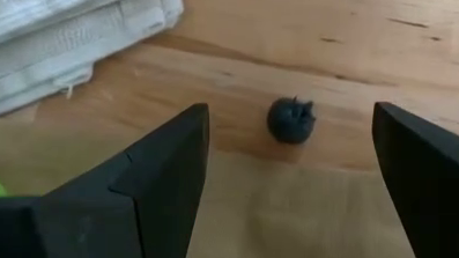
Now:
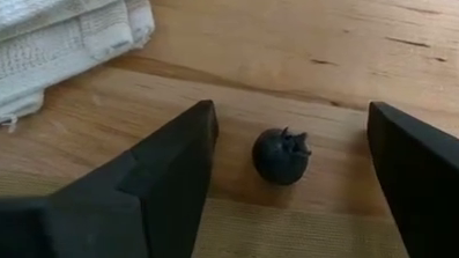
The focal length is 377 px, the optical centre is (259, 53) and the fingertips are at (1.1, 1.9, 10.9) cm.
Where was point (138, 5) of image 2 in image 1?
out of view
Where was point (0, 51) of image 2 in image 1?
[57, 30]
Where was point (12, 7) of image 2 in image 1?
out of view
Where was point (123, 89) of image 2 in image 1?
[158, 63]
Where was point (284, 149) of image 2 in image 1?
[293, 115]
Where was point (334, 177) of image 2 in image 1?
[337, 138]
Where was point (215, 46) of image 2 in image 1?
[236, 26]
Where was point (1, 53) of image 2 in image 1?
[58, 32]
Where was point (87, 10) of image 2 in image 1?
out of view
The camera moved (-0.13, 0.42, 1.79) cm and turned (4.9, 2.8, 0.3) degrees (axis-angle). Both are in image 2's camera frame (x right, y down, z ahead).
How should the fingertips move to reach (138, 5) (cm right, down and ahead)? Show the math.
In image 1: out of view, so can't triangulate
Depth: about 11.8 cm
Right of the camera = (x - centre x) * depth / focal length = (138 - 259) * 11.8 / 377 = -3.8 cm
Down from the camera = (y - centre y) * depth / focal length = (5 - 53) * 11.8 / 377 = -1.5 cm
From the fingertips = (right, down, depth) - fingertips = (-3.8, -1.5, 11.8) - (1.1, 1.9, 10.9) = (-4.9, -3.4, 0.9) cm
Between the fingers? no
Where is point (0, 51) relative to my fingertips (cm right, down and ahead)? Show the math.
In image 1: (57, 30)
Lens distortion: small
With the camera's turn undone = (57, 30) rotated by (-4.9, -2.8, -0.3) degrees = (33, 63)
Parallax in x = 33 - 0 = 33 px
Pixels from centre = 33 - 259 = -226 px
Depth = (focal length * move right - pixels from centre * move ahead) / parallax = (377 * (-0.13) - (-226) * 1.79) / 33 = (-49.01 - (-404.54)) / 33 = 355.53 / 33 = 10.8 cm
Right of the camera = (x - centre x) * depth / focal length = (0 - 259) * 10.8 / 377 = -7.4 cm
Down from the camera = (y - centre y) * depth / focal length = (51 - 53) * 10.8 / 377 = -0.1 cm
From the fingertips = (right, down, depth) - fingertips = (-7.4, -0.1, 10.8) - (1.1, 1.9, 10.9) = (-8.5, -2.0, -0.1) cm
Between the fingers? no
